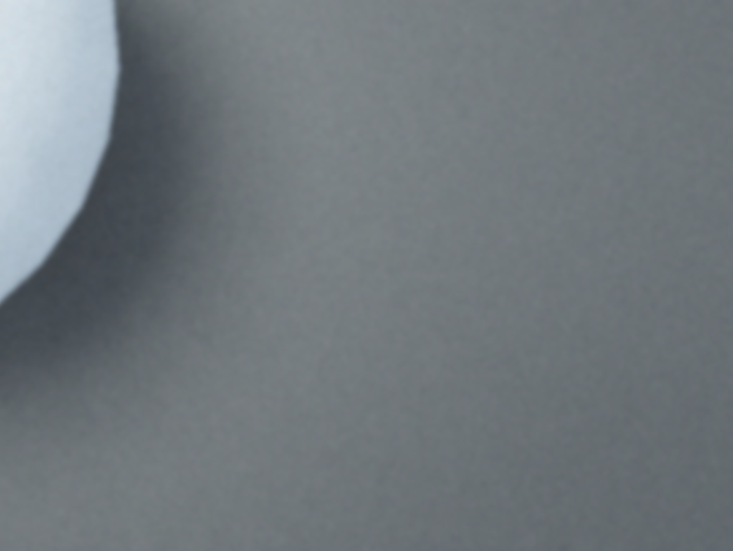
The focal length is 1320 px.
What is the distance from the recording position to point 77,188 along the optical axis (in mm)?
122

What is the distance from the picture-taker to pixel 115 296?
153mm

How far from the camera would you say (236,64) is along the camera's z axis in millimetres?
154

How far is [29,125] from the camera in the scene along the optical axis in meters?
0.11

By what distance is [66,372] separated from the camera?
6.01 inches

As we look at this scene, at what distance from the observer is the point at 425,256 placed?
15.5 centimetres

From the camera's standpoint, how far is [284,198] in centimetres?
15.4

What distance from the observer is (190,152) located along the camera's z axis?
154 mm
